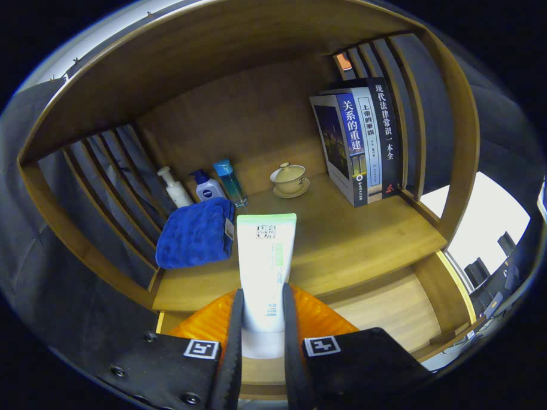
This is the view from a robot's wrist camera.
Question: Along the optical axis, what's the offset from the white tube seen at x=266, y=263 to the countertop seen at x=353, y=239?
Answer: approx. 17.8 cm

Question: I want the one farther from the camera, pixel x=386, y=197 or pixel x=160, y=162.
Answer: pixel x=160, y=162

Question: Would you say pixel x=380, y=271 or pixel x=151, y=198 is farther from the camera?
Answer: pixel x=151, y=198

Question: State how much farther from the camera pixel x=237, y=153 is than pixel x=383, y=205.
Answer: approx. 12.2 cm

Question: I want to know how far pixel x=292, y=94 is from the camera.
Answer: approx. 39.6 cm

